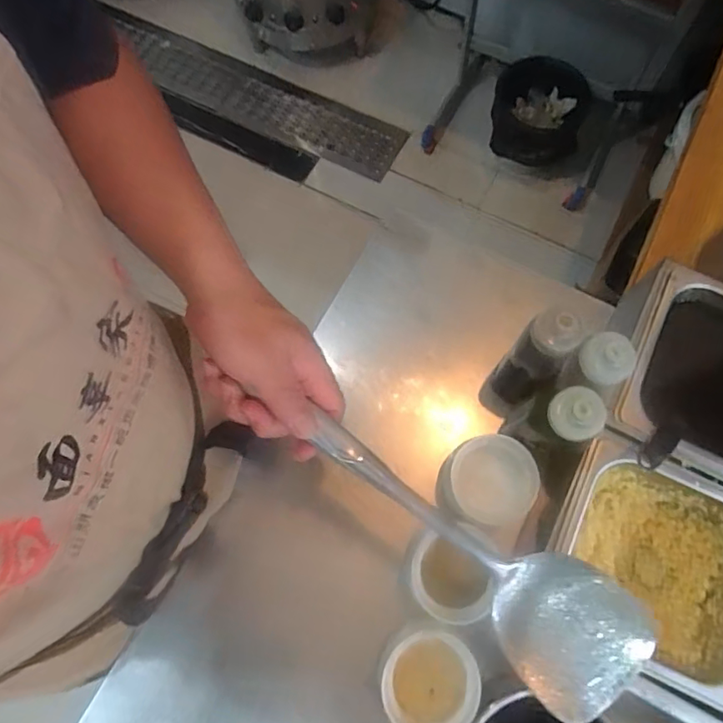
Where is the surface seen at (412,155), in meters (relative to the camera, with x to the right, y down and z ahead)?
(0.160, -0.636, 1.646)

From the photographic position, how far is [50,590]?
0.308m

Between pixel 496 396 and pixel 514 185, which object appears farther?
pixel 514 185

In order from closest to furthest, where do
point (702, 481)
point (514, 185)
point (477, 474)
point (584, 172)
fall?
point (702, 481) < point (477, 474) < point (584, 172) < point (514, 185)

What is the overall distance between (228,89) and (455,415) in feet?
5.276

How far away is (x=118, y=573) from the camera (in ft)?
1.264

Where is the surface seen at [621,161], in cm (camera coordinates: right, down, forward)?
(81.2, -62.4, 162.7)

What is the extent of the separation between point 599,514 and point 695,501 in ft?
0.275

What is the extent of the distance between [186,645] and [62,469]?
34.5cm

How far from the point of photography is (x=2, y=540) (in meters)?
0.262

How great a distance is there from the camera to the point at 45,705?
115.4 centimetres

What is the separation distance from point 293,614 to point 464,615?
180 mm

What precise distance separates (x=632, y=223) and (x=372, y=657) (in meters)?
1.136

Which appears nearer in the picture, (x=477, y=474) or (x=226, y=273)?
(x=226, y=273)

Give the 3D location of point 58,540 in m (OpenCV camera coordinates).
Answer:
(-0.154, 0.091, 0.299)

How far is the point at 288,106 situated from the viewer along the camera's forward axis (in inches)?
68.39

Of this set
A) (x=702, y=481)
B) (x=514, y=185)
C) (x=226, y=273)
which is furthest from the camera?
(x=514, y=185)

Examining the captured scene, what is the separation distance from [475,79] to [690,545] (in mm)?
1703

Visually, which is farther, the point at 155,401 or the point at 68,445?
the point at 155,401

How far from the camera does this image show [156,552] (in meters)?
0.429

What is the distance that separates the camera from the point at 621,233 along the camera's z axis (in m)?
1.279

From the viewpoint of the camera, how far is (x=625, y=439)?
0.474 m

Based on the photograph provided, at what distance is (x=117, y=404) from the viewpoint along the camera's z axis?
0.326 m
